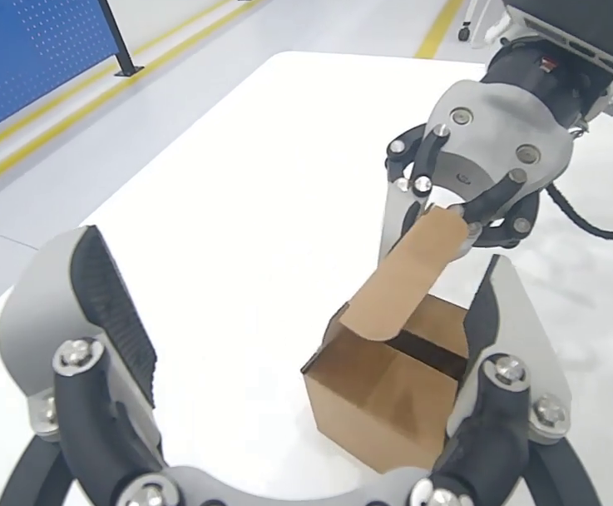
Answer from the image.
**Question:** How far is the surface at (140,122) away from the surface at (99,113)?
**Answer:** I'd say 0.33 meters.

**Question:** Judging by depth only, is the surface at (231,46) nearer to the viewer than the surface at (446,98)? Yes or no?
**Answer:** No

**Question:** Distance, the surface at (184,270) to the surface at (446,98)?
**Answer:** Close to 0.28 meters.

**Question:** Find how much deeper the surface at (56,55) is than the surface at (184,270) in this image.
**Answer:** by 1.52 meters

